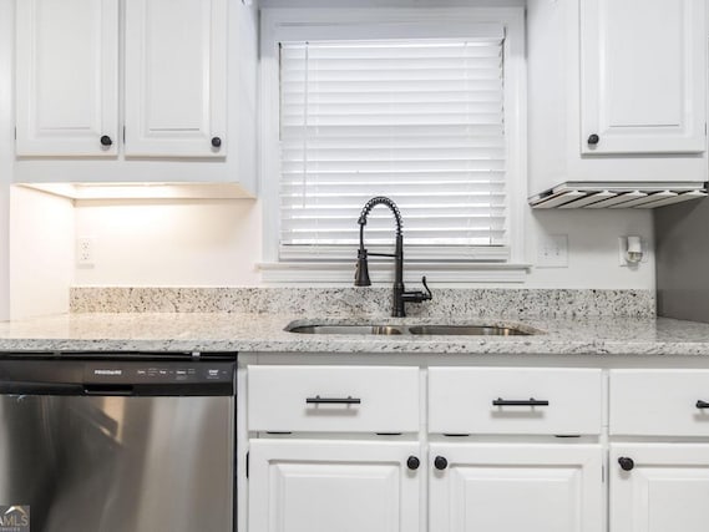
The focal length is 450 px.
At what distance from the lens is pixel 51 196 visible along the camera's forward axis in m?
1.74

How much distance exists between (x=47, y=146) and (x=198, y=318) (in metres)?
0.77

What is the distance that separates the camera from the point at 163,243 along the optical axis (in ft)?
6.09

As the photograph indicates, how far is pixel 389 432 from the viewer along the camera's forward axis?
1183 mm

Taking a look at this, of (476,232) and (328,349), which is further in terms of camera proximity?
(476,232)

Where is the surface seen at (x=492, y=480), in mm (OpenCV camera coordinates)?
(358, 555, 1164)

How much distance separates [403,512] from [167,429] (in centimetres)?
66

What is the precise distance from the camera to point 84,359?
1197mm

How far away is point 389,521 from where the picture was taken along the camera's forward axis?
117 cm

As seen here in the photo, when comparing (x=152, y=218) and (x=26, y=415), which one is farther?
(x=152, y=218)

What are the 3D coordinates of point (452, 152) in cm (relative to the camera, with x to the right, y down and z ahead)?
(41, -47, 185)

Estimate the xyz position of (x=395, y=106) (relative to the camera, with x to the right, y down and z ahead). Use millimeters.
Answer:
(169, -658, 1851)

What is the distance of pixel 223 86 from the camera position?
1.49 metres

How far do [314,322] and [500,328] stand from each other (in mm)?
716

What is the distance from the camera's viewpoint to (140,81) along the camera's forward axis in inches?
58.4

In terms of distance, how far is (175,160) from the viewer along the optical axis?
1515 millimetres

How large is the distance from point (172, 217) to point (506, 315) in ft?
4.67

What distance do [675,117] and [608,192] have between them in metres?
0.30

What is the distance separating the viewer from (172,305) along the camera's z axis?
183 centimetres

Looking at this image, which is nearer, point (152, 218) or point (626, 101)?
point (626, 101)

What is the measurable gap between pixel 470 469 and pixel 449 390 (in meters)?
0.21

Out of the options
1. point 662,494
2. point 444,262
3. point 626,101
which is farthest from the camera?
point 444,262

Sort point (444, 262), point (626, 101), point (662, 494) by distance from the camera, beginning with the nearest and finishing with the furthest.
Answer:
point (662, 494) → point (626, 101) → point (444, 262)
